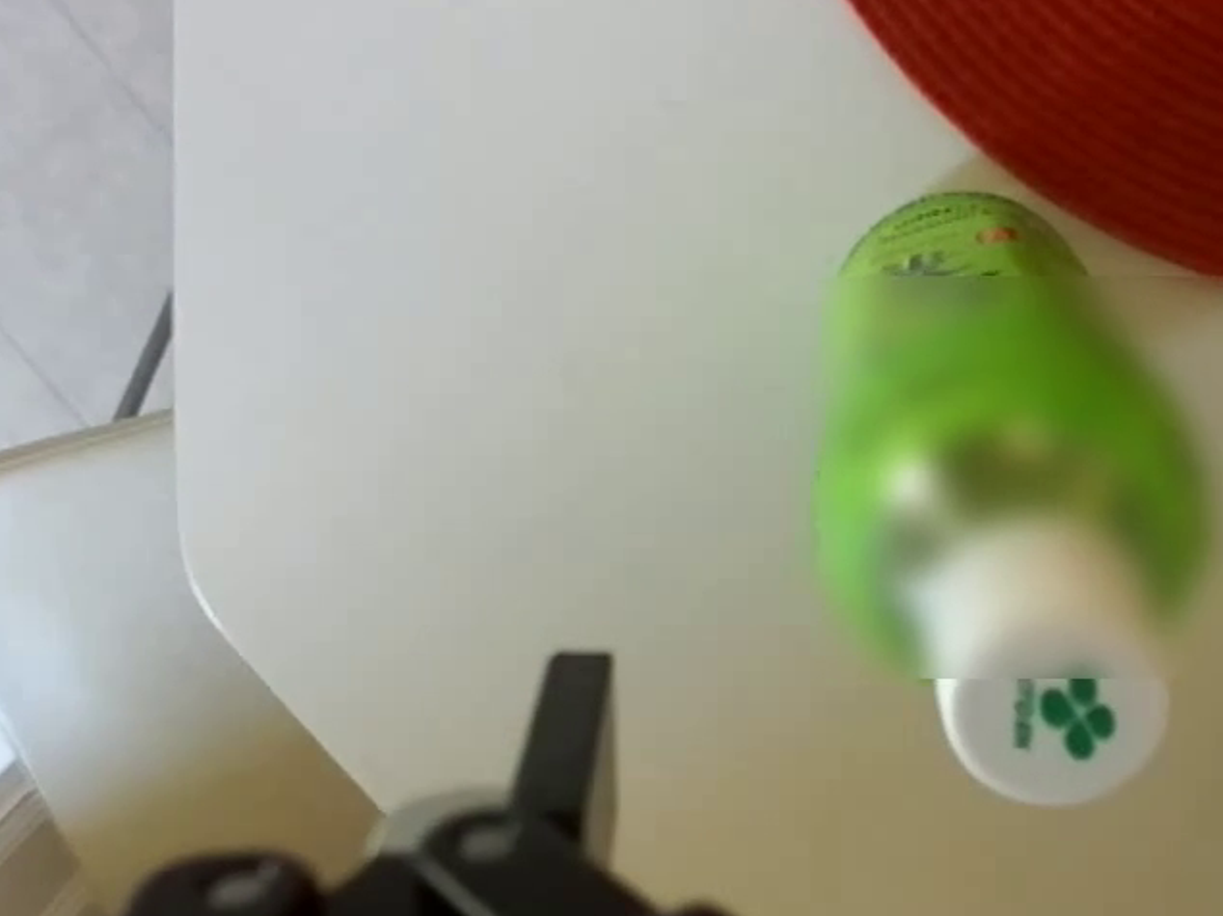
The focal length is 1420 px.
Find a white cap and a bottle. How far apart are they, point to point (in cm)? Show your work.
White cap: at (1031, 621), depth: about 17.7 cm
Bottle: at (1004, 486), depth: about 19.3 cm
Gap in the image plane: about 1.8 cm
Depth gap = 19.3 - 17.7 = 1.6 cm
Total distance = sqrt(gap in the image plane^2 + depth gap^2) = sqrt(1.8^2 + 1.6^2) = 2.4 cm
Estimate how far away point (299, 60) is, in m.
0.368
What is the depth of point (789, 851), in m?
0.452
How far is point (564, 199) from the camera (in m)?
0.375
